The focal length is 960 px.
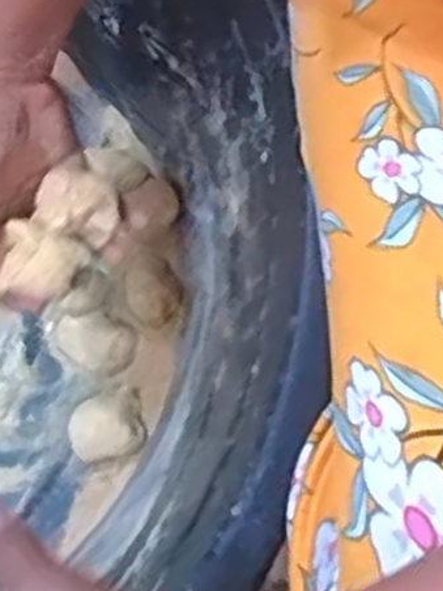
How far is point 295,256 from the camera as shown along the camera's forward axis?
1.583ft

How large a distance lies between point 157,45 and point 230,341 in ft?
0.722

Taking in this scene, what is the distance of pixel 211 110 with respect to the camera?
0.600 m

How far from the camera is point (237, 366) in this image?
1.730ft

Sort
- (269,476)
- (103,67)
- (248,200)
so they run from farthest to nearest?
(103,67)
(248,200)
(269,476)

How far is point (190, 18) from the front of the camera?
1.919ft

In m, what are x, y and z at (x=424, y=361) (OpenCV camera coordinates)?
(0.062, 0.020, 0.306)

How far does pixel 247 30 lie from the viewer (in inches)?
20.81

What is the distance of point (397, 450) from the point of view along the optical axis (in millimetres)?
306

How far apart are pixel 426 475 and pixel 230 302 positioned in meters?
0.286

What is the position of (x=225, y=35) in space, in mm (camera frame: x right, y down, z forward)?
(3, -154, 555)

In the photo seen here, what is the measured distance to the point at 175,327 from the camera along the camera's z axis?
27.06 inches

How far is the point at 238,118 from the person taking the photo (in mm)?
563

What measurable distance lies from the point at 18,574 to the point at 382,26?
23.1 centimetres

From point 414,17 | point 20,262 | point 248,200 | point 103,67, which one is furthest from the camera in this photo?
point 103,67

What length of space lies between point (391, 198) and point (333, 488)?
0.121m

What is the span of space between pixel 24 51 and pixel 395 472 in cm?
31.4

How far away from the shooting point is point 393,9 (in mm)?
354

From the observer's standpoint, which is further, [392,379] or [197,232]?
[197,232]

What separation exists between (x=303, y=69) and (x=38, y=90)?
0.180m

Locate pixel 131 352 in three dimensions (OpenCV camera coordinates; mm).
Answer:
(-65, 40, 695)

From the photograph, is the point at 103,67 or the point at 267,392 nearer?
the point at 267,392
